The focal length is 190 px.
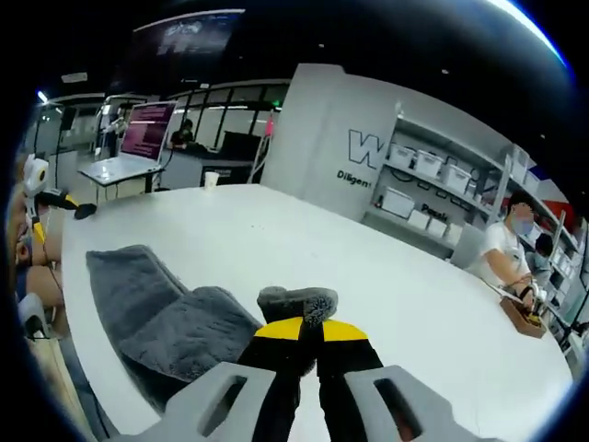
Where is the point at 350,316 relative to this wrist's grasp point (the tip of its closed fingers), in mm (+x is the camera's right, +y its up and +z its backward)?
(82, -123, -235)

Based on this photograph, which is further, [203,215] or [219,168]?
[219,168]

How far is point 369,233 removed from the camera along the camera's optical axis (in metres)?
0.952

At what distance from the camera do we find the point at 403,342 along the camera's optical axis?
12.23 inches

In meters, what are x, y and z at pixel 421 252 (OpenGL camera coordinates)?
(0.637, -0.128, -0.913)

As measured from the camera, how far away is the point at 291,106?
252.4cm

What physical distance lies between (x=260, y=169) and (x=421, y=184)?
2.423 m

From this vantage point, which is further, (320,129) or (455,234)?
(320,129)

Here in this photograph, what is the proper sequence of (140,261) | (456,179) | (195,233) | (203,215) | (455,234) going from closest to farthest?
(140,261), (195,233), (203,215), (456,179), (455,234)

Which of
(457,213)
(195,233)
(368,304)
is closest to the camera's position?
(368,304)

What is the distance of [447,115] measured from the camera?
182.5cm

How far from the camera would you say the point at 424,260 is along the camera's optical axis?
823 millimetres

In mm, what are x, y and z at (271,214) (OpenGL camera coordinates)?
(-136, 63, -809)

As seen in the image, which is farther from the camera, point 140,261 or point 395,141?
point 395,141

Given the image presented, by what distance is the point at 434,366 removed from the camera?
0.804 feet

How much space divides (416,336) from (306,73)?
10.937 feet

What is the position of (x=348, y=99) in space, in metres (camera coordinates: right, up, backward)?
(0.639, 1.877, -2.326)

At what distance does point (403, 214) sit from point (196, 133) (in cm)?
509.3

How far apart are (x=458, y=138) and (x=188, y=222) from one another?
121.82 inches

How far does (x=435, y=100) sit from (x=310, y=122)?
193.0 cm

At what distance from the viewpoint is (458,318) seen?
0.413m

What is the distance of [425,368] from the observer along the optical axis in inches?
9.56

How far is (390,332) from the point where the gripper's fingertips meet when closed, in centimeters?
31.0

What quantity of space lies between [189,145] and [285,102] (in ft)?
5.305

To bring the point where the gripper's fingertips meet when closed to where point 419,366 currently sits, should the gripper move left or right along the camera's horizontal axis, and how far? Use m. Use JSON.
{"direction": "right", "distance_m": 0.204}

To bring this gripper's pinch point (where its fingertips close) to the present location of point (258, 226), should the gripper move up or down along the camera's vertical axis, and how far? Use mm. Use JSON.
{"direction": "up", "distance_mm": 62}

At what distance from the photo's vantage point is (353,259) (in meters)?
0.623
